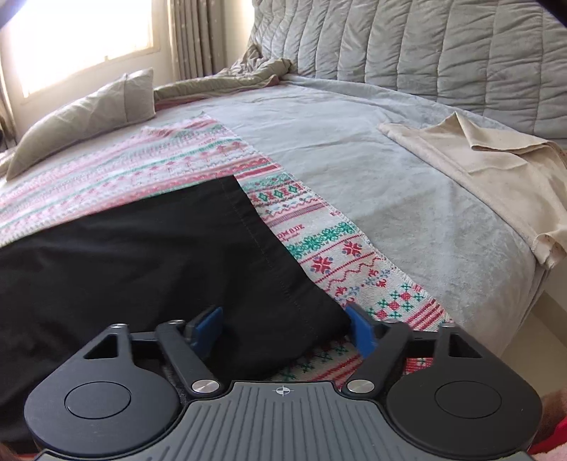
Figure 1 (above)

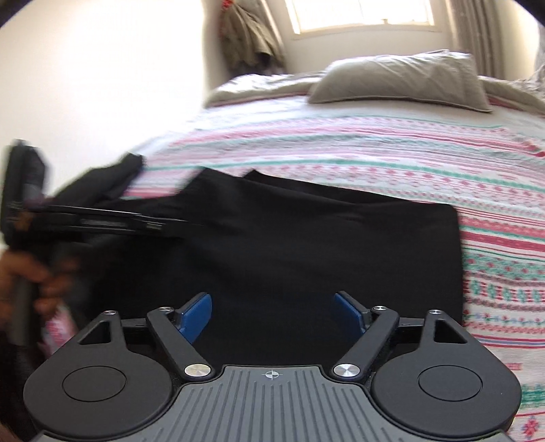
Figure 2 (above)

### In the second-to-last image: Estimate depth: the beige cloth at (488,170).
Looks like 29.4 cm.

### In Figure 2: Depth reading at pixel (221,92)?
Estimated at 126.2 cm.

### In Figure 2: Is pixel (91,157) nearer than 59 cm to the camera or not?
No.

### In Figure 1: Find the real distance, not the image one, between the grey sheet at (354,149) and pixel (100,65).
The distance is about 255.6 cm.

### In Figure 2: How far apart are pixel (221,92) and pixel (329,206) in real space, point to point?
Straight line: 132.4 cm.

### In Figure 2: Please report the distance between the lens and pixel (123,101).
That's 132.1 cm.

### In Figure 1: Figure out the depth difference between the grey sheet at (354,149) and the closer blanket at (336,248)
Roughly 17.7 cm farther from the camera.

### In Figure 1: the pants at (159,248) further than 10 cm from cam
Yes.

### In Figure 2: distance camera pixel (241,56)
194.3 cm or so.

